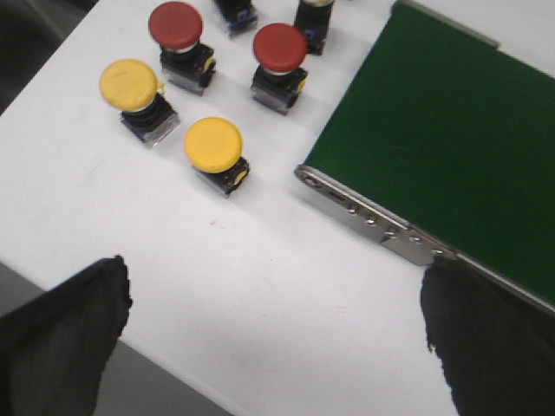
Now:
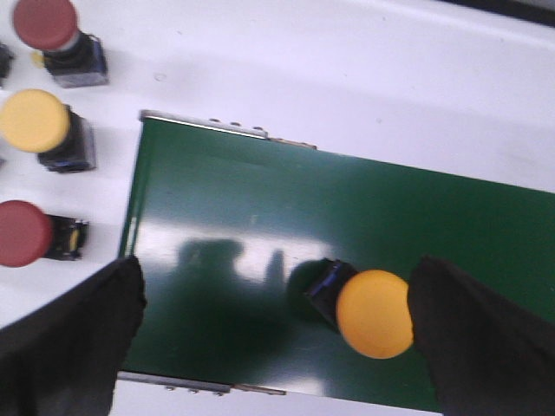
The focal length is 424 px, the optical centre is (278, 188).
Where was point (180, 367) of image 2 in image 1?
[371, 193]
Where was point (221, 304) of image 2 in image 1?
[418, 160]
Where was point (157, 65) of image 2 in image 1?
out of view
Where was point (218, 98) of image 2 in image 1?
hidden
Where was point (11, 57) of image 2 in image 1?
out of view
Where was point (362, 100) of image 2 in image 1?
out of view
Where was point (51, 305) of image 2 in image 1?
on the gripper
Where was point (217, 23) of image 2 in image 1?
out of view
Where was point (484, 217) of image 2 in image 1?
out of view
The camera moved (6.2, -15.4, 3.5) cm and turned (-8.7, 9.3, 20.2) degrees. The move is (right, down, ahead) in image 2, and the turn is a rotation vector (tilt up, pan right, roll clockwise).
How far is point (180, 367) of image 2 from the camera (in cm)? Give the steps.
In image 1: (371, 193)
Lens distortion: small
Corrected for the turn = (371, 193) rotated by (8.7, -9.3, -20.2) degrees = (288, 110)
Parallax in y = 110 - 367 = -257 px
Pixels from centre = 110 - 188 = -78 px
Depth = (focal length * move down - pixels from centre * move ahead) / parallax = (424 * (-15.4) - (-78) * 3.5) / (-257) = (-6529.6 - (-273)) / (-257) = -6256.6 / (-257) = 24.3 cm
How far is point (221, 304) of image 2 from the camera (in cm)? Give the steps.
In image 1: (418, 160)
Lens distortion: small
Corrected for the turn = (418, 160) rotated by (8.7, -9.3, -20.2) degrees = (320, 63)
Parallax in y = 63 - 304 = -241 px
Pixels from centre = 63 - 188 = -125 px
Depth = (focal length * move down - pixels from centre * move ahead) / parallax = (424 * (-15.4) - (-125) * 3.5) / (-241) = (-6529.6 - (-437.5)) / (-241) = -6092.1 / (-241) = 25.3 cm
